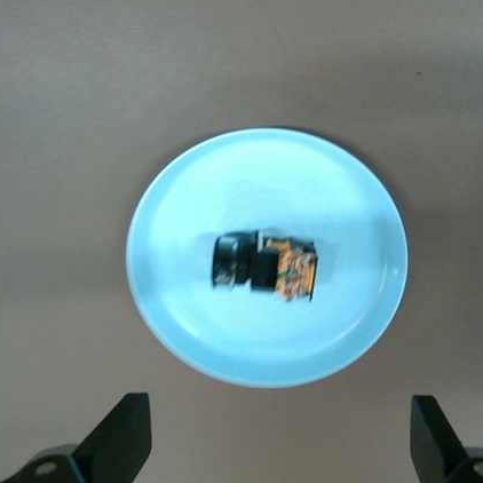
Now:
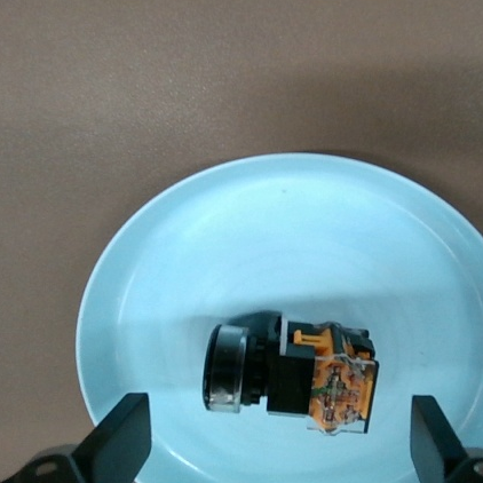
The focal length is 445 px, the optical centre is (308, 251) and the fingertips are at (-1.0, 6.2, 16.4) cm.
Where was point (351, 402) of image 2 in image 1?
[302, 281]
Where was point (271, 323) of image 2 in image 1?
[253, 234]
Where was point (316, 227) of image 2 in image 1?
[280, 175]
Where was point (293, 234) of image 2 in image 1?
[266, 179]
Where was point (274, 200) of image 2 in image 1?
[253, 158]
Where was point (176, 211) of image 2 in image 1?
[190, 165]
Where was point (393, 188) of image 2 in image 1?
[328, 151]
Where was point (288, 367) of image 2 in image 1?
[263, 259]
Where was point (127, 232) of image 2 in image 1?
[159, 180]
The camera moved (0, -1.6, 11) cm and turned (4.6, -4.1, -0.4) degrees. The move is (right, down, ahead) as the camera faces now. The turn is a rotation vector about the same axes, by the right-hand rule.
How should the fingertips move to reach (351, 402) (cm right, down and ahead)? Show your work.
In image 1: (302, 281)
Lens distortion: small
Without the rotation = (302, 281) rotated by (-4.6, 4.1, 0.4) degrees = (334, 317)
Parallax in y = 317 - 402 = -85 px
Pixels from centre = 317 - 251 = 66 px
Depth = (focal length * move down - pixels from centre * move ahead) / parallax = (445 * (-1.6) - 66 * 11) / (-85) = (-712 - 726) / (-85) = -1438 / (-85) = 16.9 cm
Right of the camera = (x - centre x) * depth / focal length = (351 - 308) * 16.9 / 445 = 1.6 cm
Down from the camera = (y - centre y) * depth / focal length = (402 - 251) * 16.9 / 445 = 5.7 cm
From the fingertips = (right, down, depth) - fingertips = (1.6, 5.7, 16.9) - (-1.0, 6.2, 16.4) = (2.6, -0.5, 0.5) cm
Would the fingertips close on that exact spot? maybe
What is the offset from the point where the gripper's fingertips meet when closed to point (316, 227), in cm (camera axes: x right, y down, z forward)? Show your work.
In image 1: (280, 175)
Lens distortion: small
Without the rotation = (280, 175) rotated by (-4.6, 4.1, 0.4) degrees = (312, 211)
Parallax in y = 211 - 227 = -16 px
Pixels from centre = 211 - 251 = -40 px
Depth = (focal length * move down - pixels from centre * move ahead) / parallax = (445 * (-1.6) - (-40) * 11) / (-16) = (-712 - (-440)) / (-16) = -272 / (-16) = 17.0 cm
Right of the camera = (x - centre x) * depth / focal length = (316 - 308) * 17.0 / 445 = 0.3 cm
Down from the camera = (y - centre y) * depth / focal length = (227 - 251) * 17.0 / 445 = -0.9 cm
From the fingertips = (right, down, depth) - fingertips = (0.3, -0.9, 17.0) - (-1.0, 6.2, 16.4) = (1.3, -7.1, 0.6) cm
Would the fingertips close on that exact spot? no
